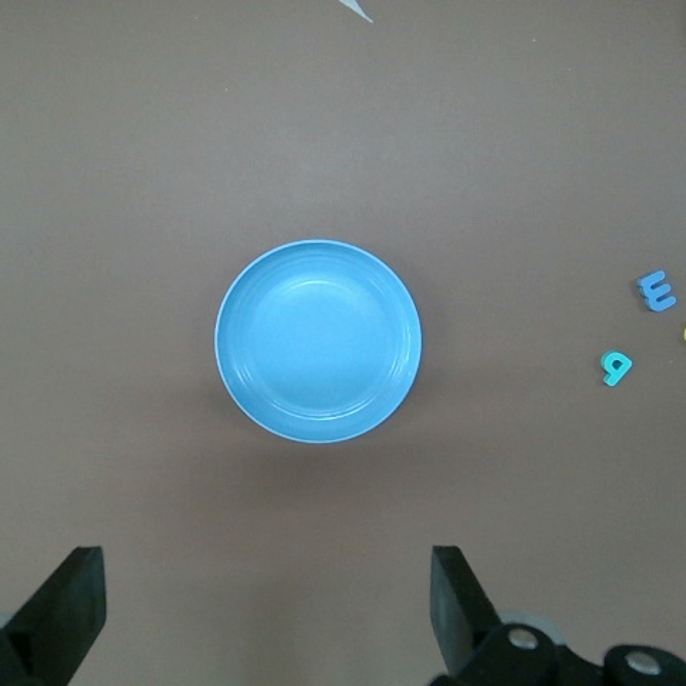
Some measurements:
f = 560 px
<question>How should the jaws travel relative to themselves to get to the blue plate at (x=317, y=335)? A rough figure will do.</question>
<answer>Right: 23 mm / up: 42 mm / forward: 387 mm</answer>
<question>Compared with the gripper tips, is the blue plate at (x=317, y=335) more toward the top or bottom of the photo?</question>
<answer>Top</answer>
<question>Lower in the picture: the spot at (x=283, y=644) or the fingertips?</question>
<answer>The spot at (x=283, y=644)</answer>
